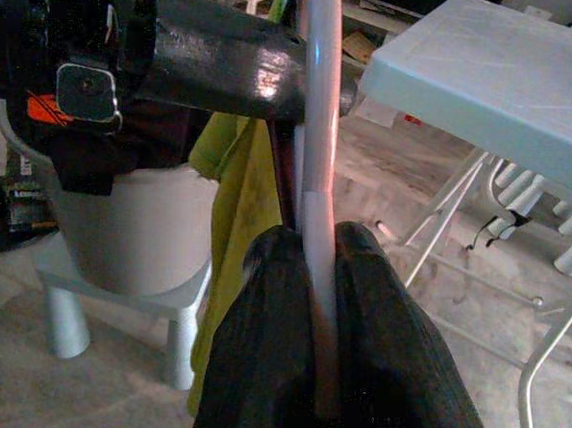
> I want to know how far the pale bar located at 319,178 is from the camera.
around 79 mm
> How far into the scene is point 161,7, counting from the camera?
around 77 mm
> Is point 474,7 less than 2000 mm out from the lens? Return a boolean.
true
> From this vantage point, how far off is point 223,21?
around 85 mm
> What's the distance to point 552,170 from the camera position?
around 396 mm
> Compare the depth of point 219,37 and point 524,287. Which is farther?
point 524,287
